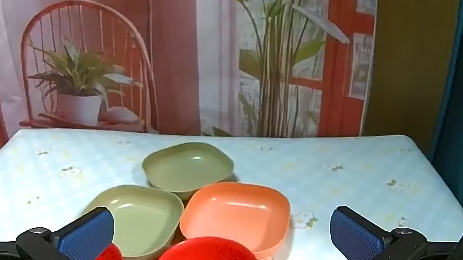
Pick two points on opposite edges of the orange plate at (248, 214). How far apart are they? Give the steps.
Physical size ≈ 14.9 cm
Edge pixels: (189, 201), (287, 230)
Size in the image = sqrt((287 - 189)^2 + (230 - 201)^2) = 102 px
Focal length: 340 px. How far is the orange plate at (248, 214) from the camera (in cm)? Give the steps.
Distance from the camera = focal length * physical size / size in the image = 340 * 14.9 / 102 = 49.7 cm
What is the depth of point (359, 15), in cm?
66.0
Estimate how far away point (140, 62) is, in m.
0.78
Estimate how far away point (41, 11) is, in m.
0.75
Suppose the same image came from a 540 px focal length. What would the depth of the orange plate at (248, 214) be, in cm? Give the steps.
Distance from the camera = focal length * physical size / size in the image = 540 * 14.9 / 102 = 78.9 cm
